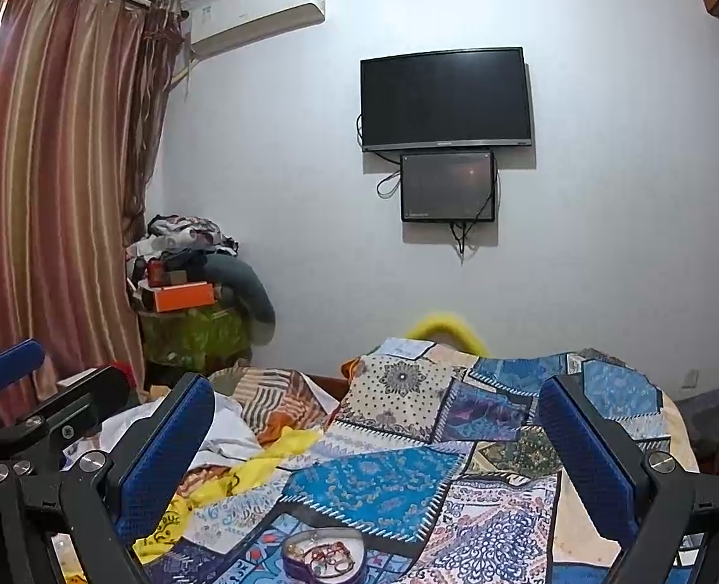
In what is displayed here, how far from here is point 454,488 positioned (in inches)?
20.08

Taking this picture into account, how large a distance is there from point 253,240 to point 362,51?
1107 millimetres

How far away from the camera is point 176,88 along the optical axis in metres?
2.053

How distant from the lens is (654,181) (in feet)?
4.129

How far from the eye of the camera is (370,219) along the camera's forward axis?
175.2 cm

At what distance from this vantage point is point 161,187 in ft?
7.159

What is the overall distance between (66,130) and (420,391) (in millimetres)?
2002

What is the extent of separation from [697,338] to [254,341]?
2270mm

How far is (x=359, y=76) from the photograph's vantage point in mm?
1572

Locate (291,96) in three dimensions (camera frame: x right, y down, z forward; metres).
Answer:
(-0.350, -0.982, 1.786)

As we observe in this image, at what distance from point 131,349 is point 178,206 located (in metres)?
0.914

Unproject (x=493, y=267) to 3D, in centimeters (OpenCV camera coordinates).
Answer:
(56.9, -10.0, 159.4)

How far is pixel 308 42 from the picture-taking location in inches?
66.88

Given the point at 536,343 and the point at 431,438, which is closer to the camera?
the point at 431,438

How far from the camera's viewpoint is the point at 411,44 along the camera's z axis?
5.009 feet

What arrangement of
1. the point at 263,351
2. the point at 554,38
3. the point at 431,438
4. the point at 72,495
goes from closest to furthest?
1. the point at 72,495
2. the point at 431,438
3. the point at 554,38
4. the point at 263,351

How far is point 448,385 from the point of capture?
87.6cm

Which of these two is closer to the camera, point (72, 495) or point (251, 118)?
point (72, 495)

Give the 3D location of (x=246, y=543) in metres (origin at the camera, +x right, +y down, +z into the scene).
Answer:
(-0.147, 0.326, 0.416)

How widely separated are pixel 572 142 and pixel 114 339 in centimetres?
230.1

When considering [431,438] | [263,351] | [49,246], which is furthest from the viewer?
[263,351]

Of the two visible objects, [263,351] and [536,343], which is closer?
[536,343]

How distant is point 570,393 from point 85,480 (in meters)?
0.135
